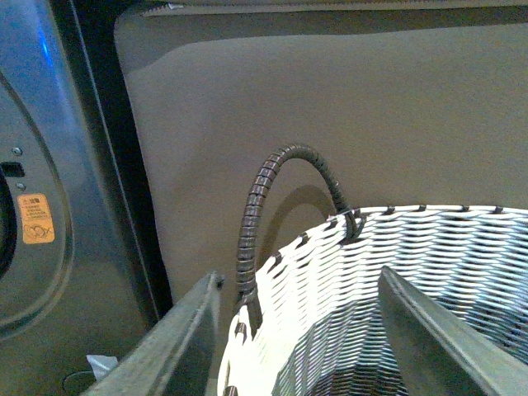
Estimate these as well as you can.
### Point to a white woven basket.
(397,280)

